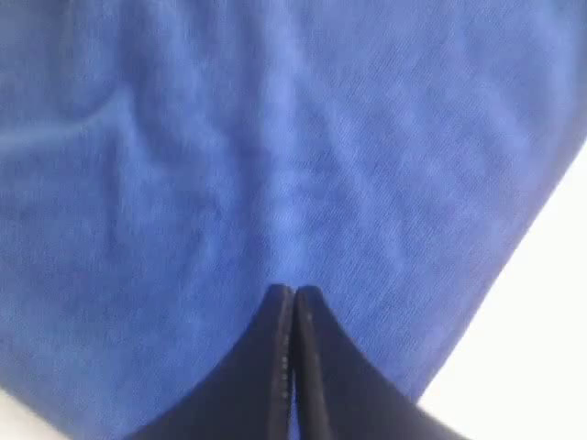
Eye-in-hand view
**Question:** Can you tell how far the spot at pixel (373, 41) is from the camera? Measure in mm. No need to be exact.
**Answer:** 194 millimeters.

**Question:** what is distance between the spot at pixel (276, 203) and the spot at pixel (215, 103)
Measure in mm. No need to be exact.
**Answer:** 51 millimeters.

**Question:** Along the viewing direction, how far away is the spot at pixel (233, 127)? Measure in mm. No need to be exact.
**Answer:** 193 millimeters.

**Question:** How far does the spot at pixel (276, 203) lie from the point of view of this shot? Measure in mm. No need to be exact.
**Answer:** 191 millimeters.

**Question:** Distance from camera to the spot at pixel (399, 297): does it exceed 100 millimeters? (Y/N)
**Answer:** Y.

